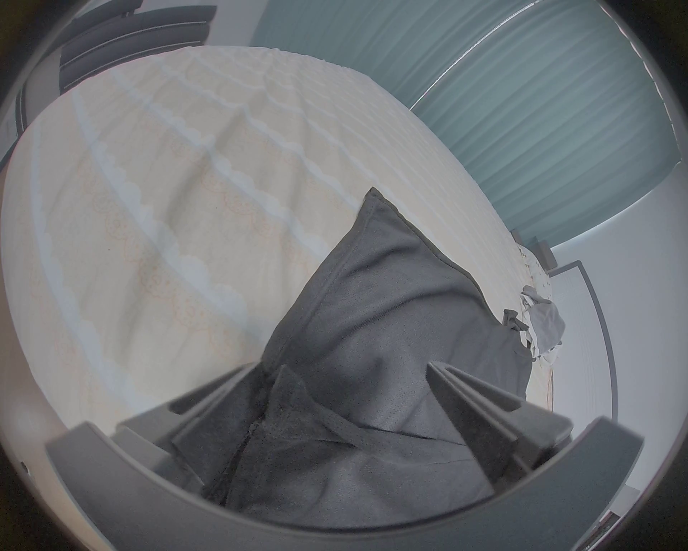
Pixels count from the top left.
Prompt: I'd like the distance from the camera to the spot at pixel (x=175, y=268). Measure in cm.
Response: Approx. 8.8 cm

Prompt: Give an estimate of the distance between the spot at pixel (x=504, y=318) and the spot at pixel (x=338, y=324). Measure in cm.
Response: Approx. 43.4 cm

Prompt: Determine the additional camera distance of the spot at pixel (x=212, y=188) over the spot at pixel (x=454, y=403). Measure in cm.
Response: Approx. 4.9 cm

